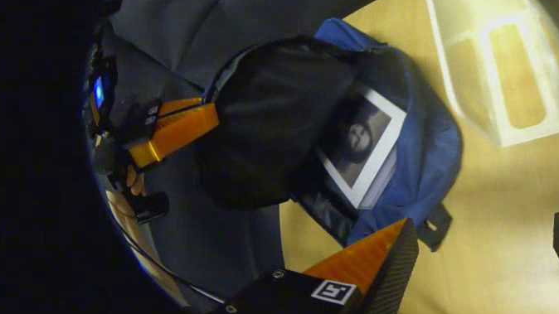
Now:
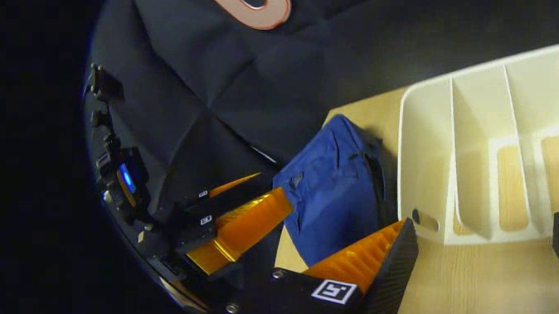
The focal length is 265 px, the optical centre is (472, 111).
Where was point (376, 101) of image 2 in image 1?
[367, 15]
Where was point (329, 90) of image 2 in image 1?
[311, 14]
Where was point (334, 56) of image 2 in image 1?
out of view
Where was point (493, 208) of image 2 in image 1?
[557, 95]
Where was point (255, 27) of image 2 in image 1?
out of view
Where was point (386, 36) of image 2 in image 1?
out of view
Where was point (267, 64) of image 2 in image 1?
out of view
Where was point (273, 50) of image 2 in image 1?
out of view
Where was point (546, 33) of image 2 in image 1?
out of view
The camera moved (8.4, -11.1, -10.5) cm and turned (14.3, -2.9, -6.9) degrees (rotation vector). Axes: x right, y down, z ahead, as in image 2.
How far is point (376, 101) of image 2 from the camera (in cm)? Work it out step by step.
Match in image 1: (367, 15)
Lens distortion: too large to triangulate
Depth by eye: about 75.7 cm
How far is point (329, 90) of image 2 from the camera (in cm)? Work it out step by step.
Match in image 1: (311, 14)
Lens distortion: too large to triangulate
Depth by eye: about 74.7 cm
